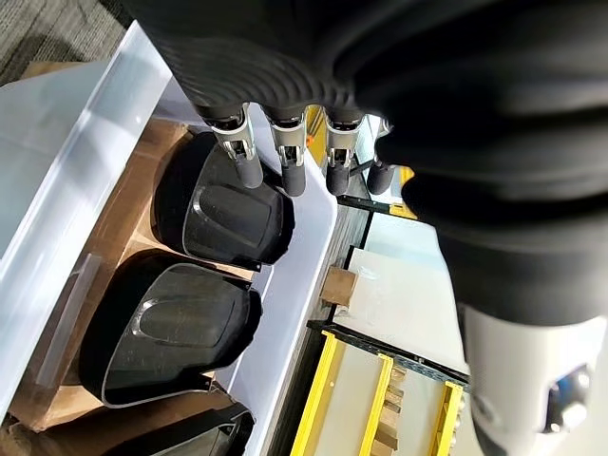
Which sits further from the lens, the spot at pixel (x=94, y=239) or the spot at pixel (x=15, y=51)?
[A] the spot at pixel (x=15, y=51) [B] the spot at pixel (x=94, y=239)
A
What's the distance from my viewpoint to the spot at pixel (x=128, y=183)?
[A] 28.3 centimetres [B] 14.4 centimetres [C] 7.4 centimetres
A
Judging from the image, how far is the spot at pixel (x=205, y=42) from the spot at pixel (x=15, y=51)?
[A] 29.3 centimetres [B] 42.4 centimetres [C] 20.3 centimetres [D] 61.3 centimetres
D
